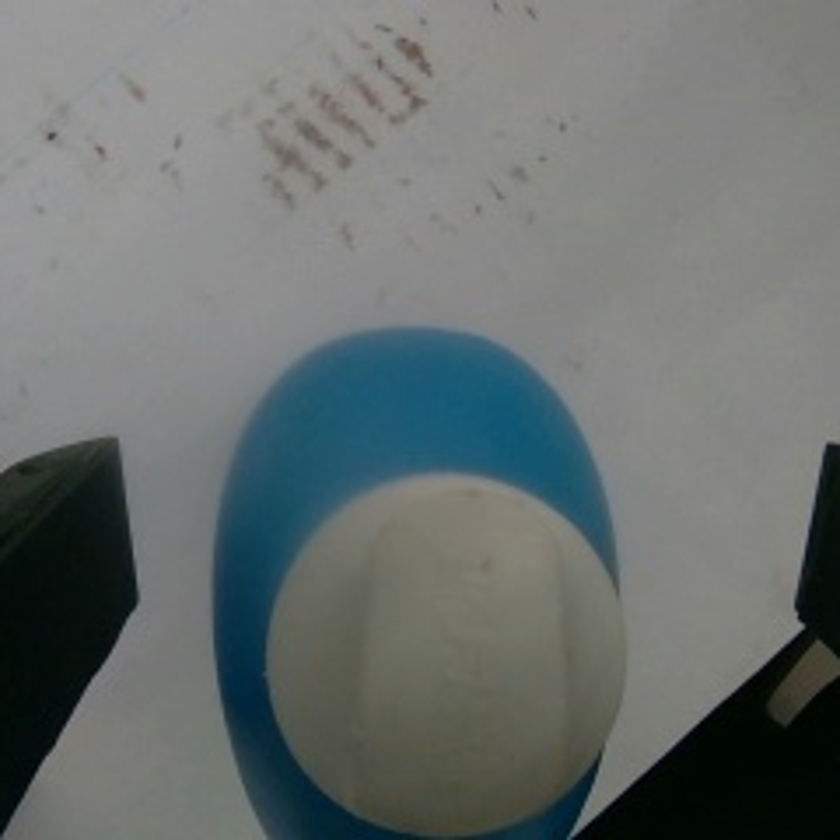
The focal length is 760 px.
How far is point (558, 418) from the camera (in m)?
0.26
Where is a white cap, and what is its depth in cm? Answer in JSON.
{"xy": [446, 624], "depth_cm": 5.8}
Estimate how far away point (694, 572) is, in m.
0.26
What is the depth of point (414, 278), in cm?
25.9
